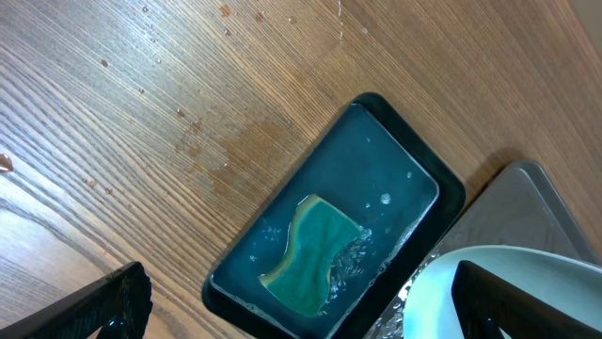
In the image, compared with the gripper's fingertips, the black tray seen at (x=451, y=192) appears higher.
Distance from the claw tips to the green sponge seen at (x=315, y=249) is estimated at 26.4 cm.
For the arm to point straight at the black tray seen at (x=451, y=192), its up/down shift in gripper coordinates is 12.6 cm down.
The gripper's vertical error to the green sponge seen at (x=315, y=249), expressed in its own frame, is 16.4 cm down.
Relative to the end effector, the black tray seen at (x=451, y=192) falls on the right.
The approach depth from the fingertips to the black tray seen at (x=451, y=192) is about 26.8 cm.
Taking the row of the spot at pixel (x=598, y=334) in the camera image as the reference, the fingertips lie above it.
